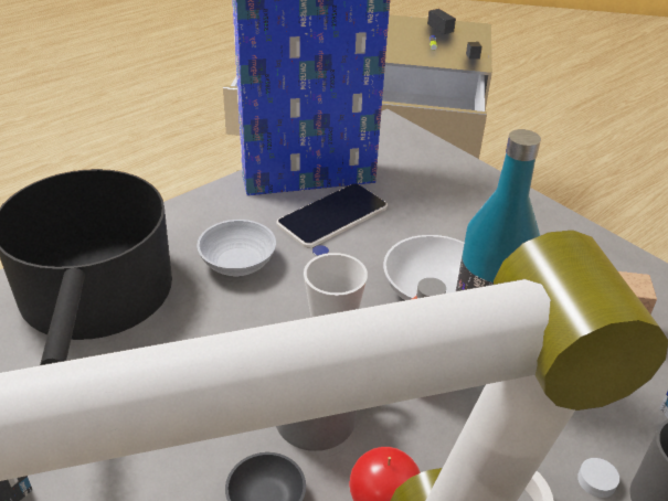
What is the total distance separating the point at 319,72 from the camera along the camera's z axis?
3.367 feet

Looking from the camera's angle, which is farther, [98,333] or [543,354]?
[98,333]

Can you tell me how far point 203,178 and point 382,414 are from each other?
1.62m

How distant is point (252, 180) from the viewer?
1.11 metres

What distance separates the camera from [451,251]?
1005mm

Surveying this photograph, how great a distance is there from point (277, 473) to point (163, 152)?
183.0 centimetres

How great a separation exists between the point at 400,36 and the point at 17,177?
1296 mm

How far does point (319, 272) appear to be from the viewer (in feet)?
2.94

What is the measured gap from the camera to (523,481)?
18.25 inches

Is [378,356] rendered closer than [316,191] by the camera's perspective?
Yes

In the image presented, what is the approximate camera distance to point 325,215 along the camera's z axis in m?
1.08

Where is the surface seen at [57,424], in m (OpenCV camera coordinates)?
(-0.129, 0.081, 0.347)

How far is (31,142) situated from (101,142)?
8.88 inches

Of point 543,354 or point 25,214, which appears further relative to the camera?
point 25,214

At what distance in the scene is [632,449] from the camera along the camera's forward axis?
31.14 inches

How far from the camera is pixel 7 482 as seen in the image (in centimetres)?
69.6

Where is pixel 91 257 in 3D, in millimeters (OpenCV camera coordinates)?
(-328, 10, 1001)
